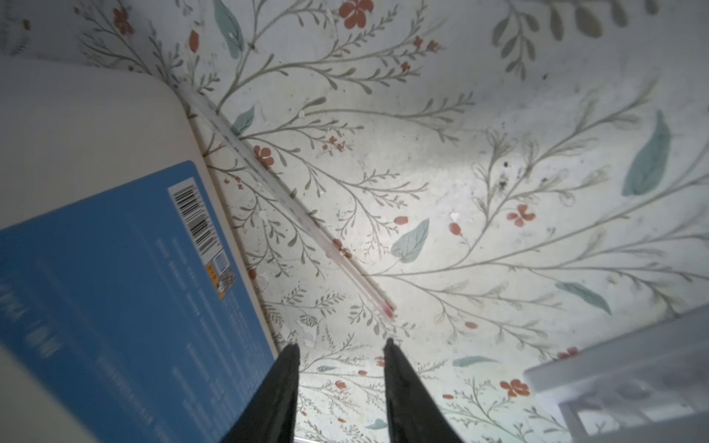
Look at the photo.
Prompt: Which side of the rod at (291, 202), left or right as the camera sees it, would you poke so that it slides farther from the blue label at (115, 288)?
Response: left

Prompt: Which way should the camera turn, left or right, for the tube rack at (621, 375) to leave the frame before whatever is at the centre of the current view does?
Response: left

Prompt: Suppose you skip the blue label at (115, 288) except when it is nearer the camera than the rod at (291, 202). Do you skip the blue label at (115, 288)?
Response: no

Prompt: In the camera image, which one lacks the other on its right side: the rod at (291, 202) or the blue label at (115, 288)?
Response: the rod

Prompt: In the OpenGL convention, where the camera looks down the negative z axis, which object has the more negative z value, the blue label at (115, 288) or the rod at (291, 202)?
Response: the rod

